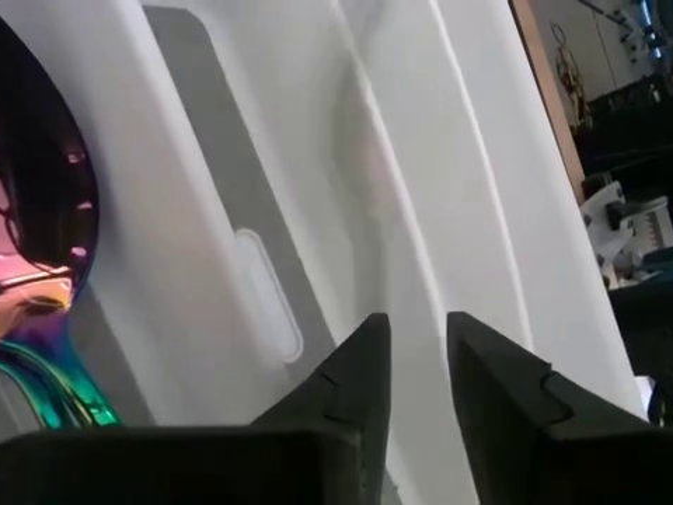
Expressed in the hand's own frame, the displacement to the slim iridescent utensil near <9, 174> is 7.8 cm left, 4.1 cm up and 1.3 cm back.
